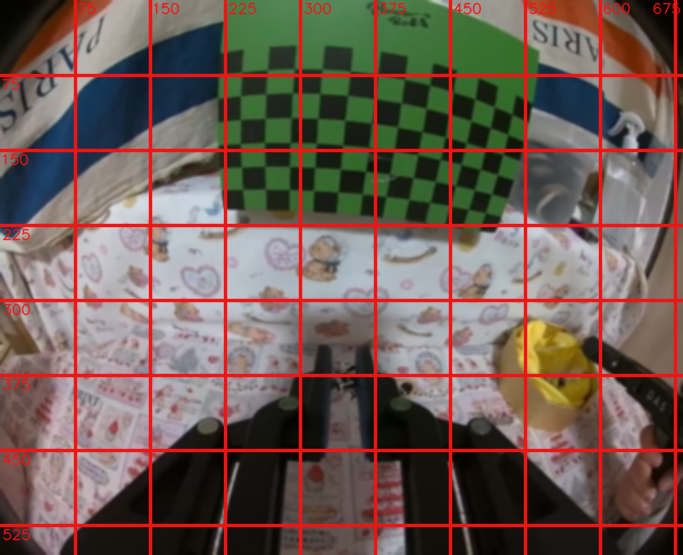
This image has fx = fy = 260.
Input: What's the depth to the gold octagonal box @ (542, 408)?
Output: Depth: 15.7 centimetres.
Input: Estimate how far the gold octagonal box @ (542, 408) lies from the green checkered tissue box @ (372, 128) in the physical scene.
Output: The distance is about 24.7 centimetres.
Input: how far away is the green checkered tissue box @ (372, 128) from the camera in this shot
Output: Depth: 11.2 centimetres.
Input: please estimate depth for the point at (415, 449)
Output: The depth is 5.8 centimetres.
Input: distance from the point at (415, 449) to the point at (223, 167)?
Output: 14.9 centimetres or so.
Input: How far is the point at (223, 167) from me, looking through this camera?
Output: Its depth is about 12.1 centimetres.
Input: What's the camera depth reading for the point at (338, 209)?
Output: Depth: 14.1 centimetres.
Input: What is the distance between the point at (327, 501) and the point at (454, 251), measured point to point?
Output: Around 19.7 centimetres.
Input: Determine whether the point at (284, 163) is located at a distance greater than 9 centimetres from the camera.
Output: yep
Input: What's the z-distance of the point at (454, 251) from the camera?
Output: Estimated at 18.1 centimetres.
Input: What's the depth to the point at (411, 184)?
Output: 13.1 centimetres from the camera.
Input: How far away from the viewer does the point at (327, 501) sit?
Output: Depth: 12.6 centimetres.
